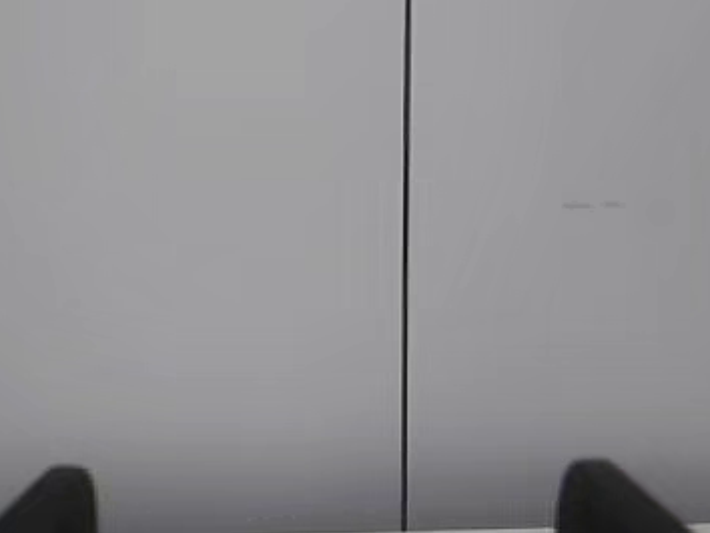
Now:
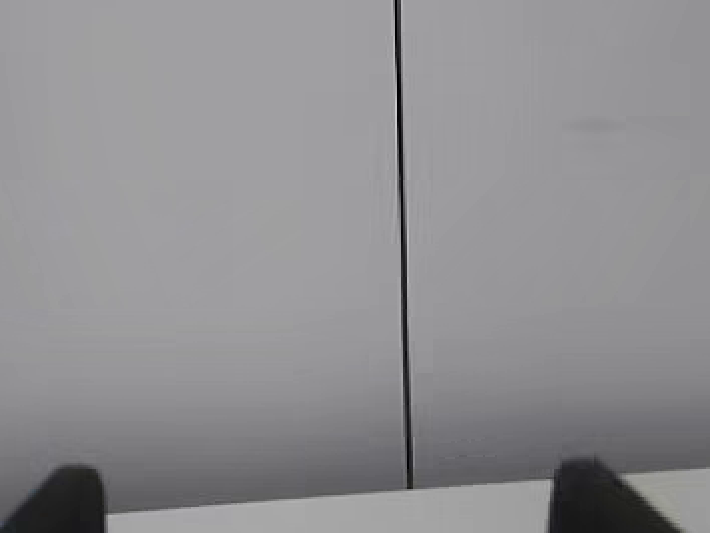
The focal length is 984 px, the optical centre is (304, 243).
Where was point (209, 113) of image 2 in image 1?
[239, 180]
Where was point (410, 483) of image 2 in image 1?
[404, 528]
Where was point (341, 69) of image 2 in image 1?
[356, 147]
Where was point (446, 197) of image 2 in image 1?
[444, 264]
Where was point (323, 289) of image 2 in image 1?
[332, 342]
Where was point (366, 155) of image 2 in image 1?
[374, 223]
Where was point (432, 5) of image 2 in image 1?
[437, 95]
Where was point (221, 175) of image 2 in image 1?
[246, 235]
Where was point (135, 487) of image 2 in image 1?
[151, 519]
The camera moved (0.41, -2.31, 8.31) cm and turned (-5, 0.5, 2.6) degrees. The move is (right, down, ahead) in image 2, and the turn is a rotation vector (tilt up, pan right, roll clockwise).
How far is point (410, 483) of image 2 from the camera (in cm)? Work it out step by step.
Same point in image 1: (404, 528)
Lens distortion: small
Without the rotation = (404, 528) rotated by (5, -0.5, -2.6) degrees = (404, 432)
Parallax in y = 432 - 483 = -51 px
Pixels from centre = 432 - 243 = 189 px
Depth = (focal length * move down - pixels from centre * move ahead) / parallax = (984 * (-2.31) - 189 * 8.31) / (-51) = (-2273.04 - 1570.59) / (-51) = -3843.63 / (-51) = 75.4 cm
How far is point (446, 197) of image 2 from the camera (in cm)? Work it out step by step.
Same point in image 1: (444, 264)
Lens distortion: small
Without the rotation = (444, 264) rotated by (5, -0.5, -2.6) degrees = (434, 172)
Parallax in y = 172 - 197 = -25 px
Pixels from centre = 172 - 243 = -71 px
Depth = (focal length * move down - pixels from centre * move ahead) / parallax = (984 * (-2.31) - (-71) * 8.31) / (-25) = (-2273.04 - (-590.01)) / (-25) = -1683.03 / (-25) = 67.3 cm
